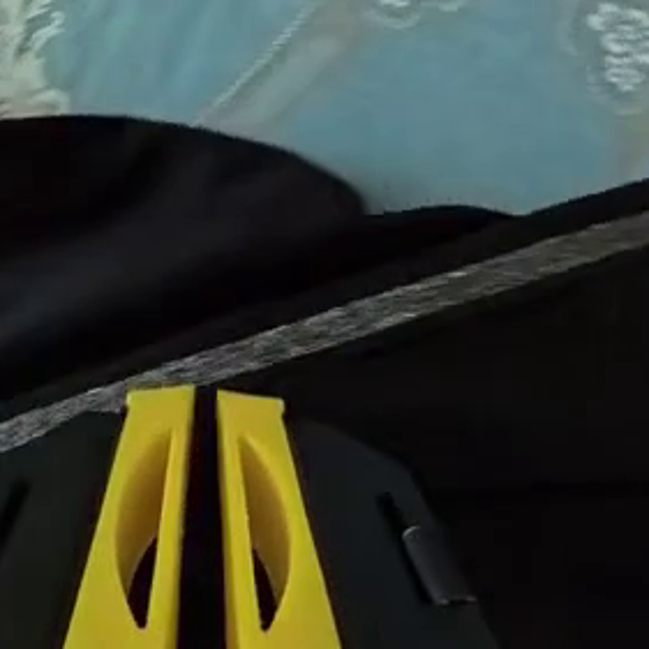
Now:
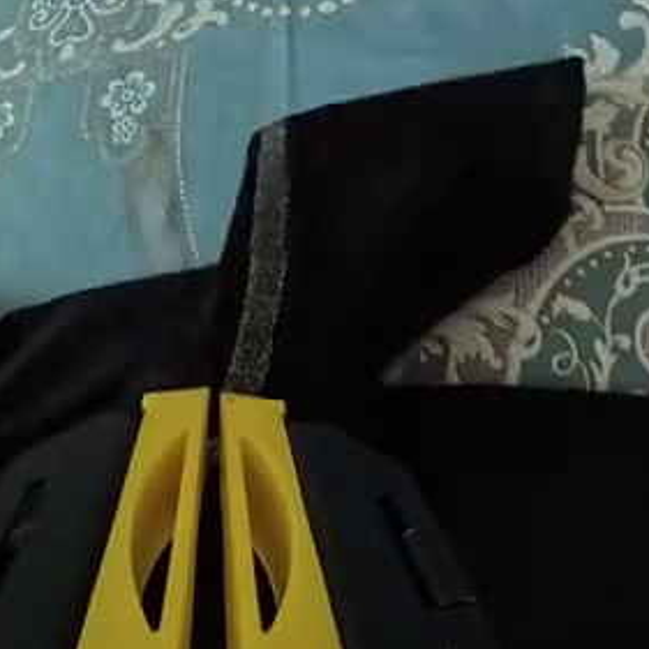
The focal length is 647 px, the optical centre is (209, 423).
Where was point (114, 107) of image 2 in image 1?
[609, 36]
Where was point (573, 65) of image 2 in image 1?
out of view
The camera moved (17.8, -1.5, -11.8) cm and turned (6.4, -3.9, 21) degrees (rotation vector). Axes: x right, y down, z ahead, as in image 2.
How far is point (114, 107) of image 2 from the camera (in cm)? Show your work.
Same point in image 1: (609, 36)
Lens distortion: too large to triangulate
Depth ≈ 35.2 cm
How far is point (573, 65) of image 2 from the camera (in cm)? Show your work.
Same point in image 1: out of view, so can't triangulate
Depth ≈ 24.4 cm
